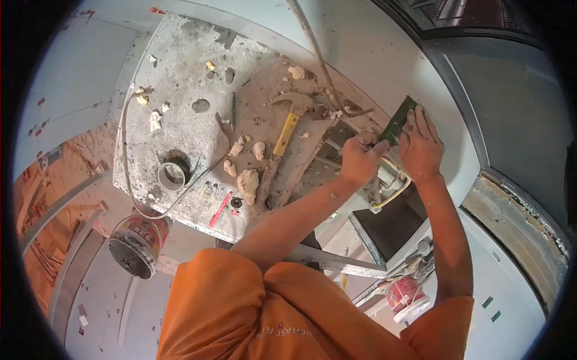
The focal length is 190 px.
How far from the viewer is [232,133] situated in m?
0.407

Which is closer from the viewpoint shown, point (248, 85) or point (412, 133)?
point (412, 133)

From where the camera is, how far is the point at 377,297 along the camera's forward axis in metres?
1.278

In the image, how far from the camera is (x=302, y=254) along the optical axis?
0.648 m

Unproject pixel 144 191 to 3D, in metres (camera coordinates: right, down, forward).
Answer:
(-0.466, 0.011, 0.422)

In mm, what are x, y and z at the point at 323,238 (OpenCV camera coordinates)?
(234, 442, 1549)

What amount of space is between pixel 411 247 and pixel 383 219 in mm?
912

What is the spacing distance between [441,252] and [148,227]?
1.104 m

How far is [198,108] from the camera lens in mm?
356

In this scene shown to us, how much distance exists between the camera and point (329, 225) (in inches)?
59.55

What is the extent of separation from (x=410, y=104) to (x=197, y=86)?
48.8 centimetres

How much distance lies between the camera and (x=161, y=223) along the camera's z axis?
0.770 metres

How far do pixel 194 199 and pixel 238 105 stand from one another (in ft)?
0.950

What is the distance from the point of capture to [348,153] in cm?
35.7

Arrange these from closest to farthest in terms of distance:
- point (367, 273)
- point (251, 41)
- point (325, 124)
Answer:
1. point (251, 41)
2. point (325, 124)
3. point (367, 273)

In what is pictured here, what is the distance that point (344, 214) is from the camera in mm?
1464

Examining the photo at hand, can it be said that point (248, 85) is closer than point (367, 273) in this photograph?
Yes

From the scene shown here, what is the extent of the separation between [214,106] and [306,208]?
31.4cm

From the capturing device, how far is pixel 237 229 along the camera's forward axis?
54.7 centimetres

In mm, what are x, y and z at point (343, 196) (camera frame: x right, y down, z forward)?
(91, 16, 348)

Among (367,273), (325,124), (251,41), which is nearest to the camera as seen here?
(251,41)

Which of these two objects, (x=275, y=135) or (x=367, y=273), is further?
(x=367, y=273)

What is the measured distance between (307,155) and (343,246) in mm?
1270
